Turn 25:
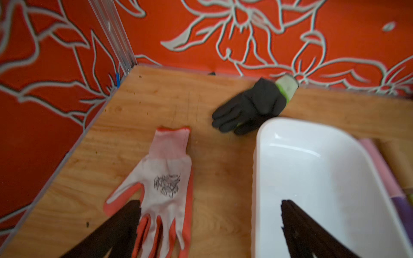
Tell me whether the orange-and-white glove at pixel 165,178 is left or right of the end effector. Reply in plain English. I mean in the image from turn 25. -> Confirmed: left.
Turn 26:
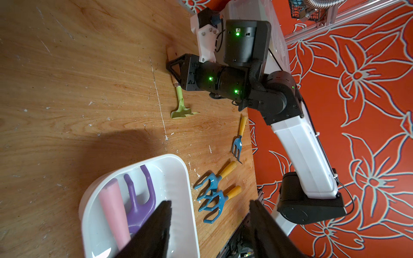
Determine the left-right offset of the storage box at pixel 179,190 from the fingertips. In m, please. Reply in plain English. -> Just about 0.060 m left.
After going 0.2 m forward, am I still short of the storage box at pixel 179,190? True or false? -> false
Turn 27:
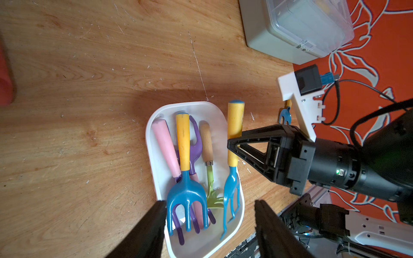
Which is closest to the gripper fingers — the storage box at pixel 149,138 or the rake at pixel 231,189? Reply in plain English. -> It's the storage box.
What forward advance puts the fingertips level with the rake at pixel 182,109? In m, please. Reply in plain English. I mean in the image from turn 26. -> It's 0.294 m.
